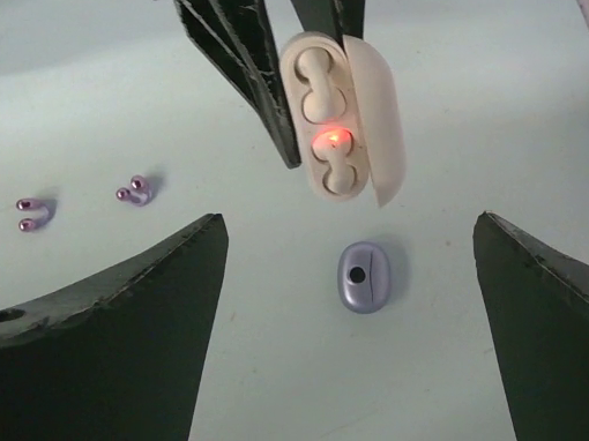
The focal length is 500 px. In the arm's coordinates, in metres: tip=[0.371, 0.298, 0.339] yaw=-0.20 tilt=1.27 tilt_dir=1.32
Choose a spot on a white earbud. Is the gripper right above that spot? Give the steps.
White earbud: at (332, 144)
Where the gripper would land: (291, 318)
Error right in the picture ≈ -0.002 m
Error up in the picture ≈ 0.036 m
Picture right, in the arm's axes = (cos(yaw), sin(yaw)) = (cos(-0.20), sin(-0.20)) = (0.980, -0.199)
Picture up, in the arm's axes = (-sin(yaw), cos(yaw)) = (0.199, 0.980)
Move = error right × picture right + error up × picture up = -0.002 × (0.980, -0.199) + 0.036 × (0.199, 0.980) = (0.005, 0.036) m
New position = tip + move = (0.371, 0.298) + (0.005, 0.036) = (0.376, 0.334) m
Distance to move = √(0.005² + 0.036²) = 0.036 m
Lined up (within 0.02 m)? 0.036 ≥ 0.02, so no
